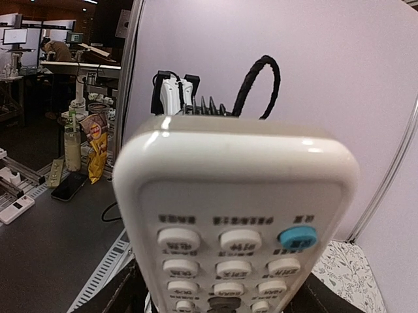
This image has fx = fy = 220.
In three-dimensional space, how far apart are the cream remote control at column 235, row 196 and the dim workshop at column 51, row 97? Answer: Approx. 3.783 metres.
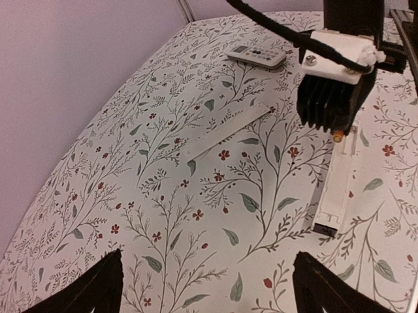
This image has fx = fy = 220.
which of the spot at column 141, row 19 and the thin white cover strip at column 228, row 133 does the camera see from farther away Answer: The spot at column 141, row 19.
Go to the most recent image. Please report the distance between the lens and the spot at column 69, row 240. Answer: Approx. 0.323 metres.
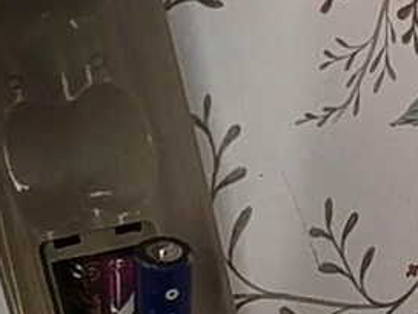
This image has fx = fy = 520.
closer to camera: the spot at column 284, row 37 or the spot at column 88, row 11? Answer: The spot at column 88, row 11.
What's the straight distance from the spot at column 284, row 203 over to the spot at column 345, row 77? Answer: Approx. 0.036 metres.
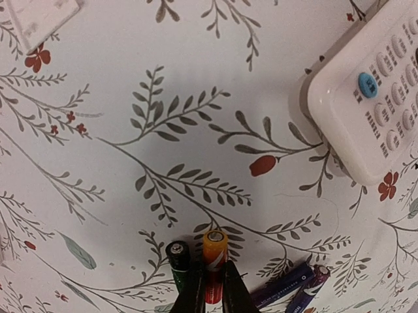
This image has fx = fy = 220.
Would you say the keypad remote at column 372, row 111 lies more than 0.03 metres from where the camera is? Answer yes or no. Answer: Yes.
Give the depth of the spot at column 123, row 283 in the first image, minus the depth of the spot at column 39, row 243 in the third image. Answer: -0.030 metres.
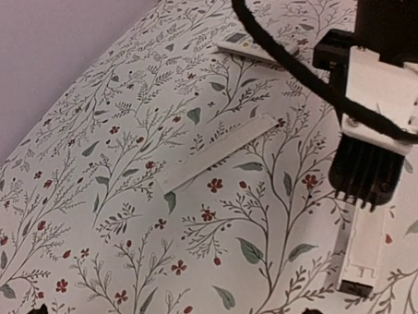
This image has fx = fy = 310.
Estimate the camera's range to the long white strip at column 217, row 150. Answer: Approx. 0.349 metres.
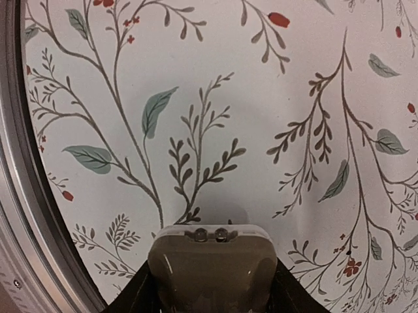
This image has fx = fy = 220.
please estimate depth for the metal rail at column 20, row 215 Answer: Approx. 0.123 metres.
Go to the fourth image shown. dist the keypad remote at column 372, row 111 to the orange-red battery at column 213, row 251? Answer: Approx. 0.079 metres.
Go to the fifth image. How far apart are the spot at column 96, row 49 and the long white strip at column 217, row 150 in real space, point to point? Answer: Approx. 0.487 metres.
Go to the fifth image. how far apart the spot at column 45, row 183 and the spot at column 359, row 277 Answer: Approx. 0.412 metres.
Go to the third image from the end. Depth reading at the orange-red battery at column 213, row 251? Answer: Approx. 0.085 metres.
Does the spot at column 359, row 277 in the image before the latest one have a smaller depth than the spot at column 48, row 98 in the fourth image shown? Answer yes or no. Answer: No.
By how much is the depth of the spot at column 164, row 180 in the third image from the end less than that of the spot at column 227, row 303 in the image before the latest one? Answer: 0.153 metres.
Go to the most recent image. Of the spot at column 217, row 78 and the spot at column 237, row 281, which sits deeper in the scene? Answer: The spot at column 217, row 78.
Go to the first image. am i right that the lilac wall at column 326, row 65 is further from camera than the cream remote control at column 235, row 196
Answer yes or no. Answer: Yes.
